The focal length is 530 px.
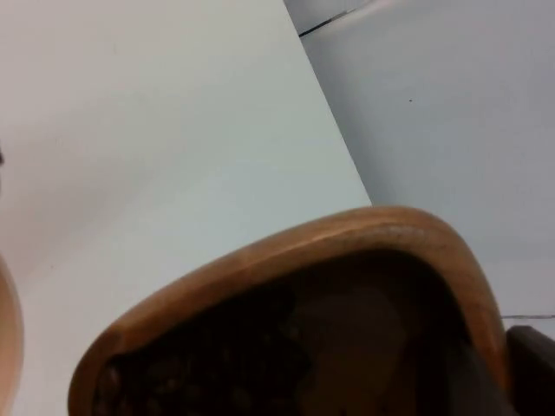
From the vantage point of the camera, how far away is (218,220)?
0.456 m

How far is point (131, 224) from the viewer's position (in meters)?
0.395

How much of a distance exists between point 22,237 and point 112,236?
0.201 ft

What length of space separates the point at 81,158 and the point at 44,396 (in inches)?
6.31

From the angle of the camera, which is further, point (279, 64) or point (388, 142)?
point (388, 142)

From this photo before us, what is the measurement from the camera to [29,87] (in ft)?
1.170

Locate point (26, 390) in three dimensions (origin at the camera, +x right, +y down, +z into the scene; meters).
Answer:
(-0.153, 0.102, 0.326)

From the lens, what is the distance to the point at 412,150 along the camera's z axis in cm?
59.8

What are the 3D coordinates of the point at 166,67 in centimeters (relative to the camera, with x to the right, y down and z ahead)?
(-9.1, -13.0, 44.3)

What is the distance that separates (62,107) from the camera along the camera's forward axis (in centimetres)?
37.1

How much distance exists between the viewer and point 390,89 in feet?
1.881

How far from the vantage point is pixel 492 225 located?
0.587 metres

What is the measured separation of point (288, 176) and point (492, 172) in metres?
0.214

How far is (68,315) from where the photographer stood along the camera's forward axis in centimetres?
35.1

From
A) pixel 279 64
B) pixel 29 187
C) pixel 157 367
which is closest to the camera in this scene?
pixel 157 367

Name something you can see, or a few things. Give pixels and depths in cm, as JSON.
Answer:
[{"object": "cup", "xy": [286, 251], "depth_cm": 10.3}]

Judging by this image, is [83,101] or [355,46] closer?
[83,101]

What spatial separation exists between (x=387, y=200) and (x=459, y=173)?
0.103m
